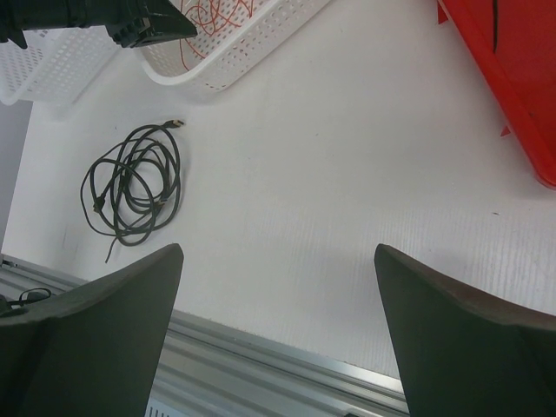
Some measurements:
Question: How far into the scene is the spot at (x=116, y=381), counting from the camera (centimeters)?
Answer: Estimated at 9.1 cm.

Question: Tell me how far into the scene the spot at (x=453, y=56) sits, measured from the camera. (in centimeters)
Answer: That's 36.3 cm.

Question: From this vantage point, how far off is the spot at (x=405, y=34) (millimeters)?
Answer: About 391 mm.

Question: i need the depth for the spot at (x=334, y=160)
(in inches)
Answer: The camera is 16.1 in from the spot at (x=334, y=160).

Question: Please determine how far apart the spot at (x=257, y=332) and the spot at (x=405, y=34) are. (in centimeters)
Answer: That's roughly 39.9 cm.

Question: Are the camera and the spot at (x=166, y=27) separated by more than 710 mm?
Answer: Nope

